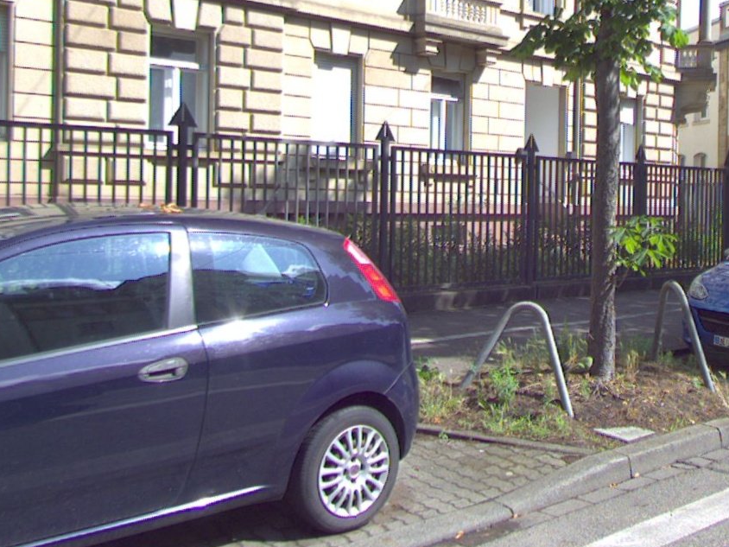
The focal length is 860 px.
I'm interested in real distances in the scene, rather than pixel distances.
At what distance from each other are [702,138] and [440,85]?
2256 cm

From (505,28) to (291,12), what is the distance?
18.8ft

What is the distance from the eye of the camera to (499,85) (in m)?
19.2

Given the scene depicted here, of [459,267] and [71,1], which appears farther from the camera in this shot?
[71,1]

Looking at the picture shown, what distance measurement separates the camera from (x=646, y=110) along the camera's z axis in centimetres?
2228

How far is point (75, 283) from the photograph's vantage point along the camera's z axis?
4.74m

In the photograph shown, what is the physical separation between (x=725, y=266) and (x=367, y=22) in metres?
10.3

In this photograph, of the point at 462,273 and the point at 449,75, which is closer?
the point at 462,273

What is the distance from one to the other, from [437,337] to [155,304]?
5247mm

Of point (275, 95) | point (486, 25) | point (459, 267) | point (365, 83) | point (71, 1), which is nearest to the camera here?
point (459, 267)

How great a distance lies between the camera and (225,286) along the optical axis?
3.69 metres

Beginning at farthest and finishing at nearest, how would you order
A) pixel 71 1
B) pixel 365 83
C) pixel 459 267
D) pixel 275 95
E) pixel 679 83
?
pixel 679 83, pixel 365 83, pixel 275 95, pixel 71 1, pixel 459 267

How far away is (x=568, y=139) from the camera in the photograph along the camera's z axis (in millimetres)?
20776

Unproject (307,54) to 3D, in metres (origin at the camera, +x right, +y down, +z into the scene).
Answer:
(-1.08, -4.02, 16.19)

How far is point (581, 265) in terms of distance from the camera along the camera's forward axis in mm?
12890

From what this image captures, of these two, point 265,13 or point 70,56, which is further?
point 265,13

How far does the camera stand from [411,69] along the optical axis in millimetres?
17672

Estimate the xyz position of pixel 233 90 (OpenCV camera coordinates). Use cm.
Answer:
(-228, -311, 1516)

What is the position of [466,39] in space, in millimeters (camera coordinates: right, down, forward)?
(2240, -4907, 18231)

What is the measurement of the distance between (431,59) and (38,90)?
26.3 feet

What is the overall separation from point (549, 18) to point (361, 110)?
1090 cm

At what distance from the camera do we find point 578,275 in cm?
1241

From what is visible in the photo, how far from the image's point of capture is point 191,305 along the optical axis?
3.71 m
